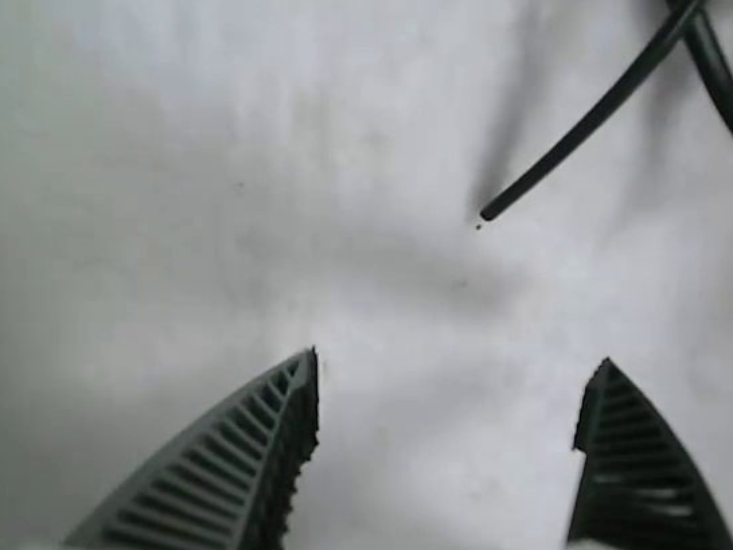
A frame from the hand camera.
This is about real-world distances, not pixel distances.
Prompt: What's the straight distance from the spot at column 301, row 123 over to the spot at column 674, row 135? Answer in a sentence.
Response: I'd say 7.7 centimeters.

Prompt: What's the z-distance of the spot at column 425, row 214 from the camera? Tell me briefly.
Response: 13.2 centimeters, roughly.

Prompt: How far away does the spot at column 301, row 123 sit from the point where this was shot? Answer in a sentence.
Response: That's 12.6 centimeters.

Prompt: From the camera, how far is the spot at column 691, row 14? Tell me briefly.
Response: Estimated at 10.3 centimeters.

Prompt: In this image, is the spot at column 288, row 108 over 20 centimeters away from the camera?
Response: no

